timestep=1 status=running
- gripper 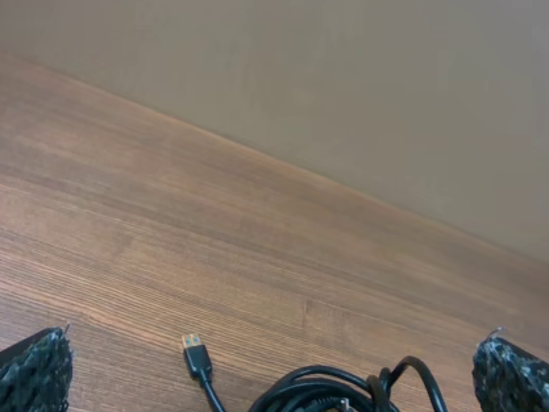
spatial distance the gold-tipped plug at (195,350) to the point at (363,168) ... 0.42 metres
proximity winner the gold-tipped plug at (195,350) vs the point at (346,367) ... The gold-tipped plug at (195,350)
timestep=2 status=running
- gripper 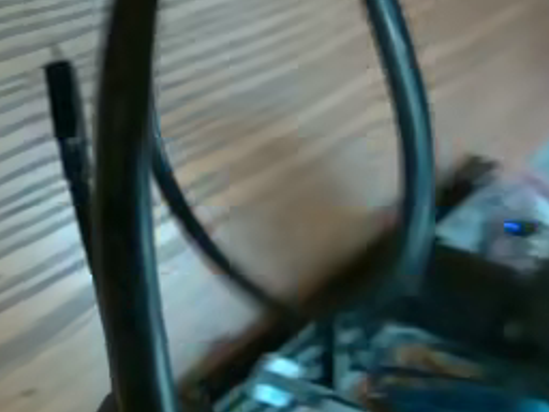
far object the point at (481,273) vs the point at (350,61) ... The point at (481,273)
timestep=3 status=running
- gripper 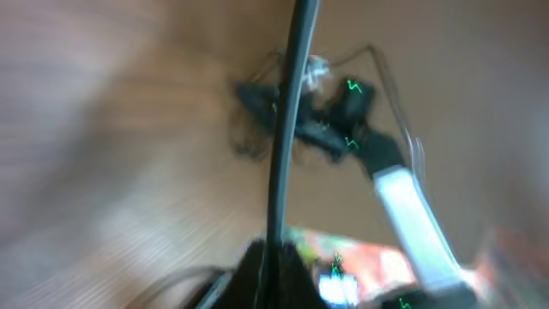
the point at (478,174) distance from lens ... 0.76 metres
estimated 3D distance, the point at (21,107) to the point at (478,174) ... 0.93 metres
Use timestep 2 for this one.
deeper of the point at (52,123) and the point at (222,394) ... The point at (222,394)
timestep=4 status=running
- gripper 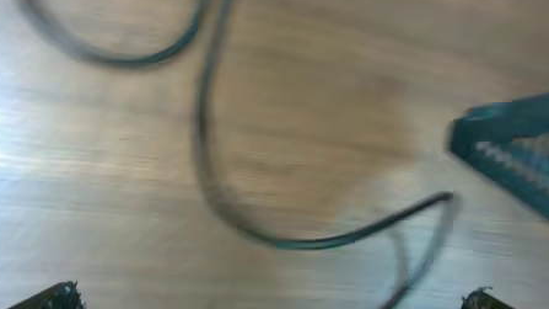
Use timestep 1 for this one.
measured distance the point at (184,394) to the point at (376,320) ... 0.20 metres
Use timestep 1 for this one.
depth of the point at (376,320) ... 0.40 metres
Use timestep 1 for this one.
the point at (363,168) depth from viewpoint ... 0.63 metres
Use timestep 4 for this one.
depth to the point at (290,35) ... 0.32 metres
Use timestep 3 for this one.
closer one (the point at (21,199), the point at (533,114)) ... The point at (21,199)
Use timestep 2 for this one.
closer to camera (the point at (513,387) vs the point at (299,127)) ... The point at (299,127)
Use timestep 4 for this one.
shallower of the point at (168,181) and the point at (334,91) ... The point at (168,181)
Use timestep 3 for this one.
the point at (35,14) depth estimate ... 0.20 metres
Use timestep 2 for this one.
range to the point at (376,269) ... 0.49 metres
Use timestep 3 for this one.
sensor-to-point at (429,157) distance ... 0.77 metres
